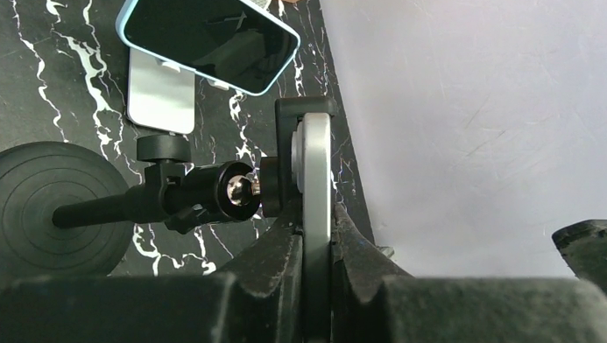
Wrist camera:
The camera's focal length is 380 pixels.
(1) Range to the point at <438, 50> (inches)? Return JSON.
Solution: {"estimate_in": 22.1}
(2) If I drew a straight line from the point at <355, 232> to the point at <419, 48>, how long would it be (inches)? Return JSON.
Solution: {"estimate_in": 21.2}
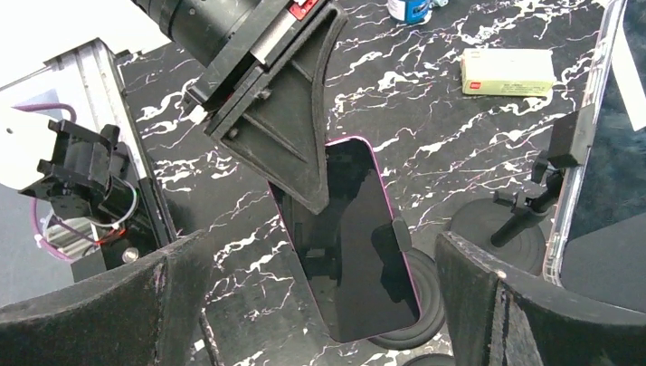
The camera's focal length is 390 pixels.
(3) Range to the point at <325, 12> (inches)? Return JSON.
Solution: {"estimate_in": 7.7}
(4) If I drew a straight line from the point at <524, 42> to the point at <515, 199>, how long would it be (inches)? Return JSON.
Solution: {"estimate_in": 14.3}
